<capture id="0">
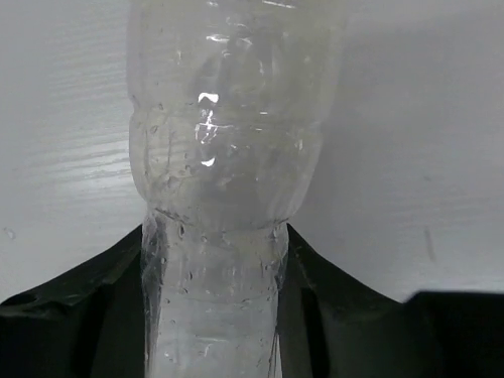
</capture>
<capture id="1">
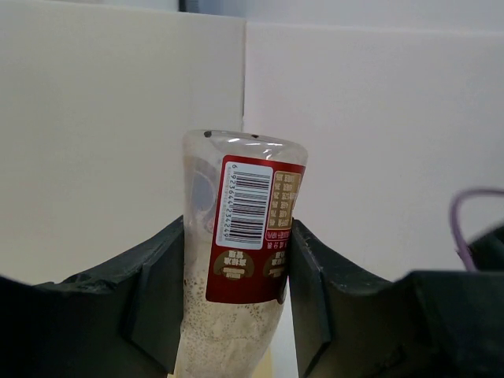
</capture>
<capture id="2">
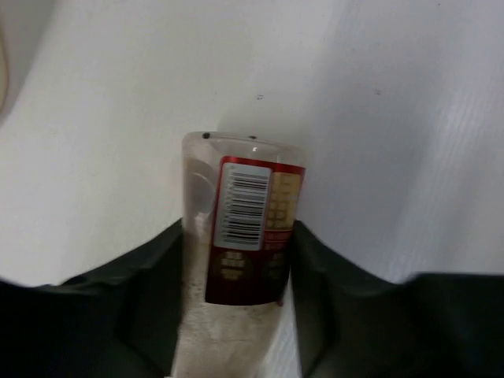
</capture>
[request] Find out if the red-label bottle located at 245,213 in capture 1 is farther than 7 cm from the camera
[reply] Yes.
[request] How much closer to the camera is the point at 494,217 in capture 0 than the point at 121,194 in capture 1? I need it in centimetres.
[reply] 33.2 cm.
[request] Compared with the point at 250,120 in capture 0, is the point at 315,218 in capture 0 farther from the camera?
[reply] Yes.
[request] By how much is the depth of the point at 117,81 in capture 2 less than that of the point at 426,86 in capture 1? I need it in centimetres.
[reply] 31.9 cm.
